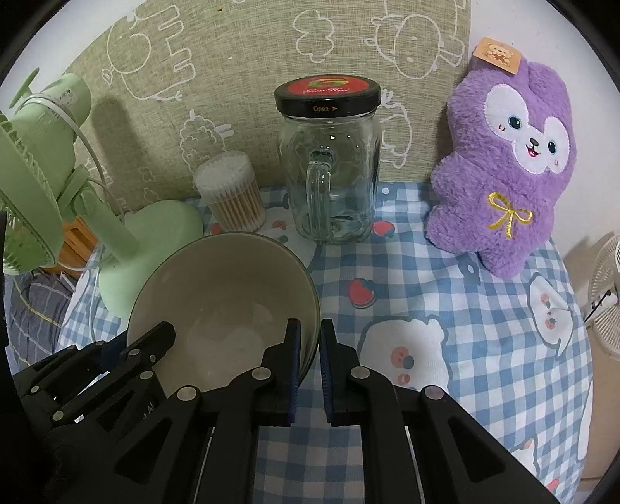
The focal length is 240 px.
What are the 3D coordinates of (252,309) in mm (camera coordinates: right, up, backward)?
(-41, -32, -168)

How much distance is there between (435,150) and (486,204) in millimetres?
109

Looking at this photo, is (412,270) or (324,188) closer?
(324,188)

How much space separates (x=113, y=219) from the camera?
0.640 ft

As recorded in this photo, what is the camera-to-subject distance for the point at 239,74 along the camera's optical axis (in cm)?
16.7

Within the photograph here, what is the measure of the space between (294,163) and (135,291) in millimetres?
208

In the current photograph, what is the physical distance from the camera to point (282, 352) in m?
0.094

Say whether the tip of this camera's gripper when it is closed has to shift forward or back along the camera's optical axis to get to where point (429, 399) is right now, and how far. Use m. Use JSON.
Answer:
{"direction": "back", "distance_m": 0.068}

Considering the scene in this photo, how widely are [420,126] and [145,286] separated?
0.288m

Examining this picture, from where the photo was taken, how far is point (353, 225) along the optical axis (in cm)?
20.2

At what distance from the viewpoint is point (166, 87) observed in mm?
167

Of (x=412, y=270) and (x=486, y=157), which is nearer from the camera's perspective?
(x=486, y=157)

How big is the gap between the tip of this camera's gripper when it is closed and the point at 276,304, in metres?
0.037

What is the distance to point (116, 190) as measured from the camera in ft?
0.944

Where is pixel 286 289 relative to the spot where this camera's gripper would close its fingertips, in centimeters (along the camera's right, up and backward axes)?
(-1.4, 2.2, -1.6)

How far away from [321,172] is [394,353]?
140mm

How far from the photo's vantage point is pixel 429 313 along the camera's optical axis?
0.177m

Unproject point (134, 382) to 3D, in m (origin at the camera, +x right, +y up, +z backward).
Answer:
(-0.077, -0.051, -0.075)

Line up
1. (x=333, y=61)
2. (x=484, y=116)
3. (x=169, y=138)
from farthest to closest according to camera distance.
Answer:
(x=169, y=138)
(x=333, y=61)
(x=484, y=116)

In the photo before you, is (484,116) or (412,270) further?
(412,270)

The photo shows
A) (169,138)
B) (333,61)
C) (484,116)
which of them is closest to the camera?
(484,116)

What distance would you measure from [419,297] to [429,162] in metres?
0.161

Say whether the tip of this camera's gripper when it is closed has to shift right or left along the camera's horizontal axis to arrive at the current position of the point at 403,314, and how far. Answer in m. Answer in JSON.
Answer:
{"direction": "right", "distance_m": 0.076}

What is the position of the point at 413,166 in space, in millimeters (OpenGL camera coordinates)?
(123, 116, -242)

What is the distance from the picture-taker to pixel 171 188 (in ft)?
0.952

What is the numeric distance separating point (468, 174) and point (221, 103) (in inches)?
9.52

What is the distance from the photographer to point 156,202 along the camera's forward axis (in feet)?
0.923
